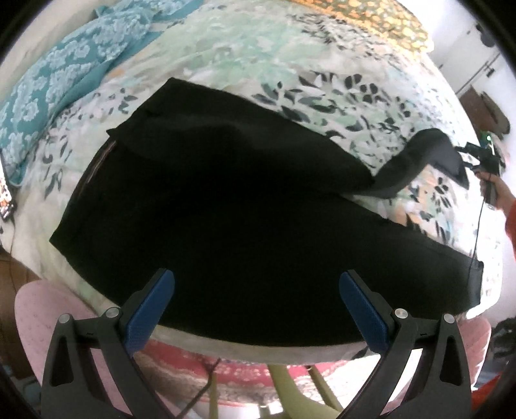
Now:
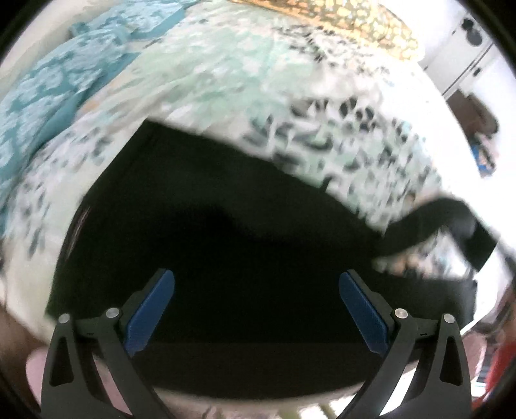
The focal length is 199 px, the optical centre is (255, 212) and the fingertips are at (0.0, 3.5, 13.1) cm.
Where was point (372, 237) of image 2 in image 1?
[370, 181]
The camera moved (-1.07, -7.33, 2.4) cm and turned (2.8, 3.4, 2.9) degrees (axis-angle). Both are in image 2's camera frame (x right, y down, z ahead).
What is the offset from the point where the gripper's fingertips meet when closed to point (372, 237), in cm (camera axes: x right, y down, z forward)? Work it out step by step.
In image 1: (370, 181)
Lens distortion: too large to triangulate
Estimated depth ≈ 27.1 cm
Right of the camera ≈ 18.2 cm
Down from the camera ≈ 3.8 cm
From the fingertips = (right, down, depth) - fingertips = (18.2, 3.8, 27.1) - (0.0, 3.5, 13.1) = (18.2, 0.3, 14.0) cm
Between the fingers? no
